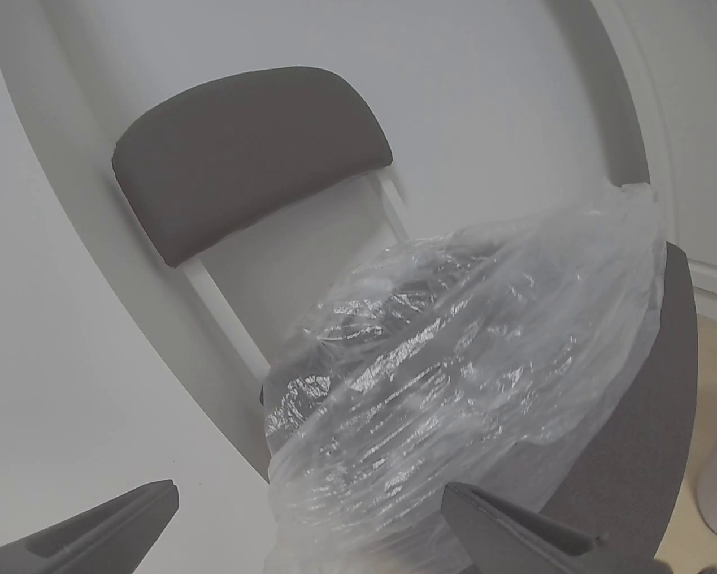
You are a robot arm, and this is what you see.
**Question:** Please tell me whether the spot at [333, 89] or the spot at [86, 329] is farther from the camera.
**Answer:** The spot at [333, 89].

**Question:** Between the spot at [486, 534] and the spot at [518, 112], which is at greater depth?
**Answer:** The spot at [518, 112].

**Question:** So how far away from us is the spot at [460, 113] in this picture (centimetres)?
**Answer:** Approx. 58.3cm.

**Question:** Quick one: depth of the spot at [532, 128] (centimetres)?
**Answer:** Approx. 67.1cm.

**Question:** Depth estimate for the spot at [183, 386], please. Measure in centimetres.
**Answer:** Approx. 19.5cm.

